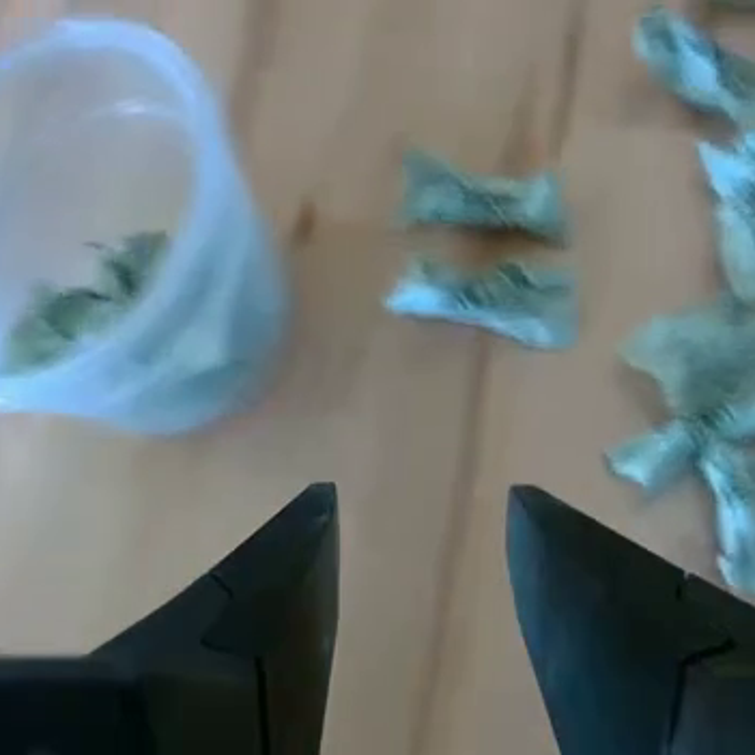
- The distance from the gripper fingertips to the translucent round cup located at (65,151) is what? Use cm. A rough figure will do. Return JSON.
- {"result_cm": 17}
